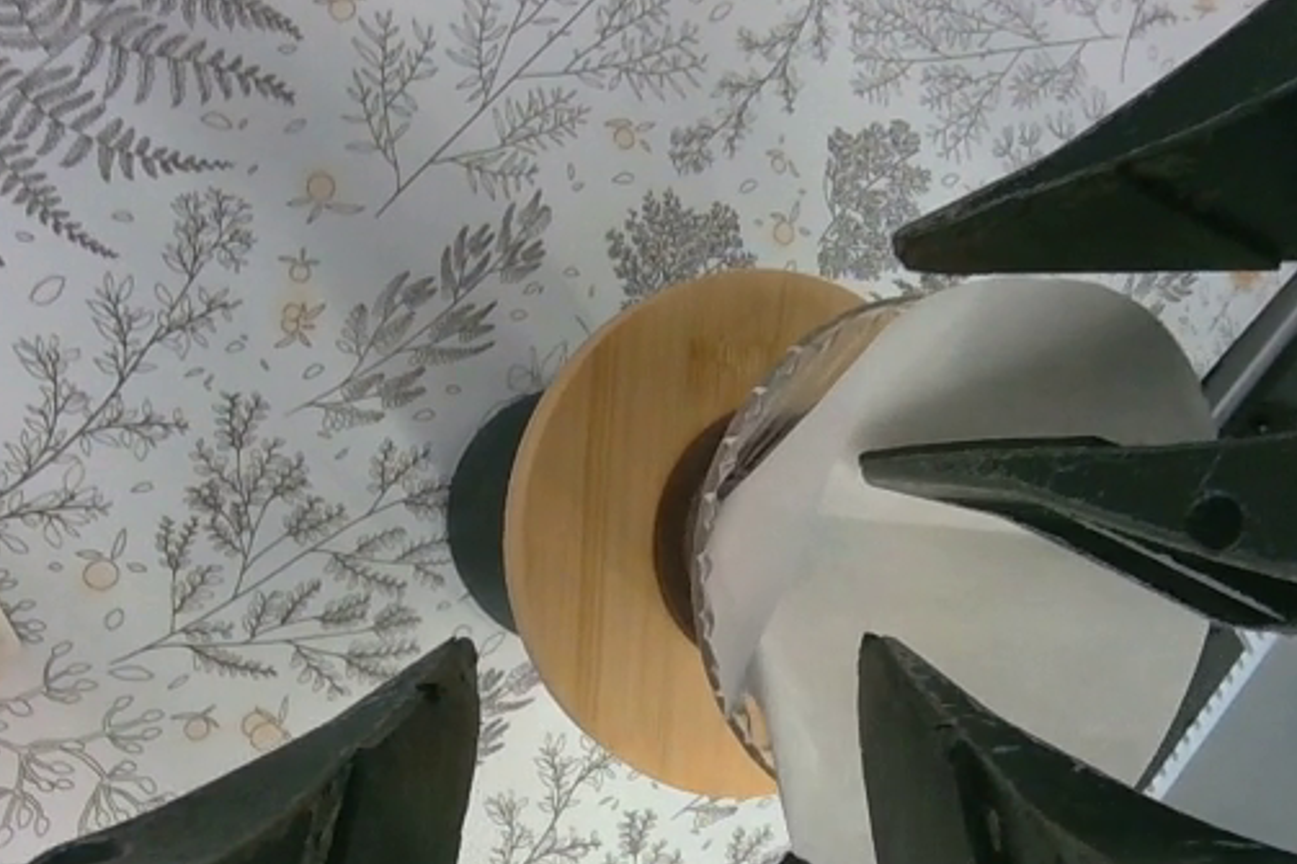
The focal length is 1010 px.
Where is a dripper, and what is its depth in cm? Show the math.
Position in the image: (612, 558)
Endpoints: (593, 737), (675, 286)
Size in pixels = √((675 - 593)² + (737 - 286)²) = 458 px
Real size ≈ 9.7 cm
Distance = focal length · real size / size in pixels = 1010 · 9.7 / 458 = 21.4 cm
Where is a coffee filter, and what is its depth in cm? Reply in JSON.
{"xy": [1050, 364], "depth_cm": 16.8}
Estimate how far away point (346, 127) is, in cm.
31.7
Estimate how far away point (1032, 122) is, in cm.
44.3
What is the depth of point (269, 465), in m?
0.314
